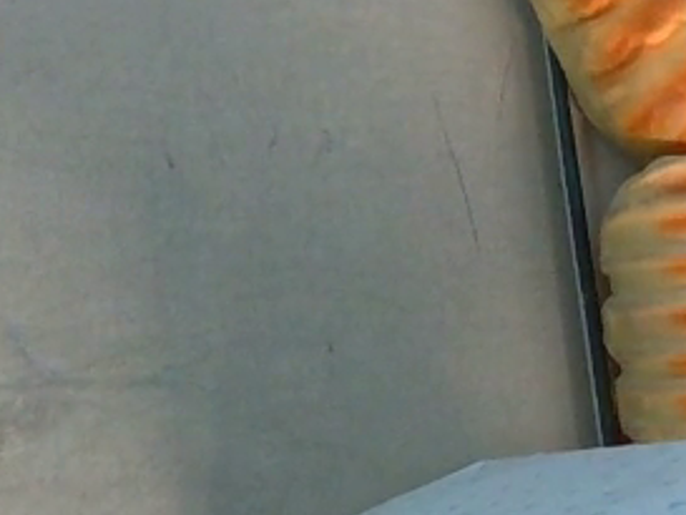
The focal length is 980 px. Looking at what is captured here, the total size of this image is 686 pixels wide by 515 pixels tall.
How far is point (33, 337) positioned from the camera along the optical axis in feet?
1.12

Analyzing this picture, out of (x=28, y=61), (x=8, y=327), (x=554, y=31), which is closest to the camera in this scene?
(x=8, y=327)

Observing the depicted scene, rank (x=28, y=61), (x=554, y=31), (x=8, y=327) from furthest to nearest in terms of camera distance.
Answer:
(x=554, y=31), (x=28, y=61), (x=8, y=327)

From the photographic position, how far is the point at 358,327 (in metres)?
0.37

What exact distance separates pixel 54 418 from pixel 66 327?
0.098 feet

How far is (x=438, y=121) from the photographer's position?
1.304 ft

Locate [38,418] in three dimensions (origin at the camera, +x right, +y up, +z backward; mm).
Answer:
(-96, -52, -335)

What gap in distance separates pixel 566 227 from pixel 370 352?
0.10 metres

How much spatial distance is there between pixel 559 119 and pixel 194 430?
18.6 cm

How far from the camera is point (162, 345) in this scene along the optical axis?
35.0 cm

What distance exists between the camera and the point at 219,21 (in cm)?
38.6

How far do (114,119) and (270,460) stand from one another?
5.23 inches

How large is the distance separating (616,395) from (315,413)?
0.11 meters

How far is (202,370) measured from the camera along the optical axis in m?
0.35

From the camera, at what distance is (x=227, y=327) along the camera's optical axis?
35.6 cm

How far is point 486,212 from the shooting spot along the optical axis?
39.2cm

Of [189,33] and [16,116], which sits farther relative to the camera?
[189,33]

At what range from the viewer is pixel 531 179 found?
401 mm

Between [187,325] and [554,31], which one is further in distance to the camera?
[554,31]

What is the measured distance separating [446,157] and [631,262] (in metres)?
0.09

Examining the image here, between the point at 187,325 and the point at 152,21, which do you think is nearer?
the point at 187,325

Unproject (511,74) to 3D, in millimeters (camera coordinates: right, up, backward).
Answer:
(71, 78, -412)

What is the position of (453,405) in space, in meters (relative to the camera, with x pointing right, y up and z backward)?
(0.042, -0.056, -0.368)
